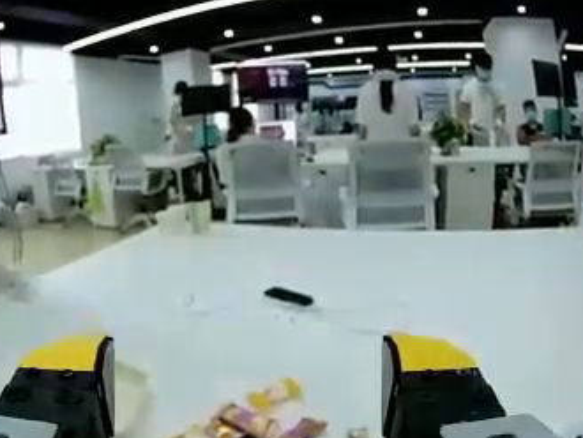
closest between point (x=98, y=30) and point (x=202, y=52)	Point (x=98, y=30).
more distant of point (x=334, y=191) / point (x=403, y=246)	Point (x=334, y=191).
point (x=103, y=226) depth (from camera)	407 centimeters.
point (x=43, y=182) camera depth	410 centimeters.
point (x=195, y=433) depth from viewpoint	40 centimeters.
distance from point (x=195, y=433) to point (x=43, y=182)	487 centimeters.
